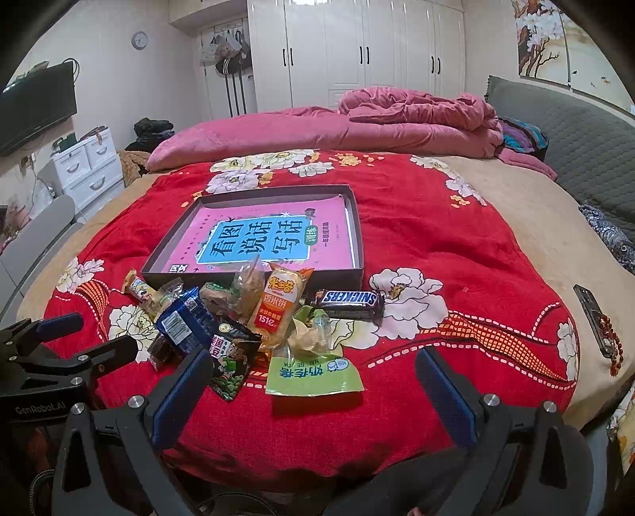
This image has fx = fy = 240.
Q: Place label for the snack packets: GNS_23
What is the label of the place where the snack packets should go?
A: The snack packets should go to the place labelled GNS_23.
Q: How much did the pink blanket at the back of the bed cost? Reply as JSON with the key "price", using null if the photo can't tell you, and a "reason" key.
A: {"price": null, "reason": "The photo does not show what the blanket cost."}
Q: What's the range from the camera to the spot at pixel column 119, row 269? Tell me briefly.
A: Roughly 33.7 cm.
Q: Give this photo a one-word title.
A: Snacks
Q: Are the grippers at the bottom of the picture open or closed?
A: Both grippers are open.
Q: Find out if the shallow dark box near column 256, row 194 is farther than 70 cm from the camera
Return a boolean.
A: false
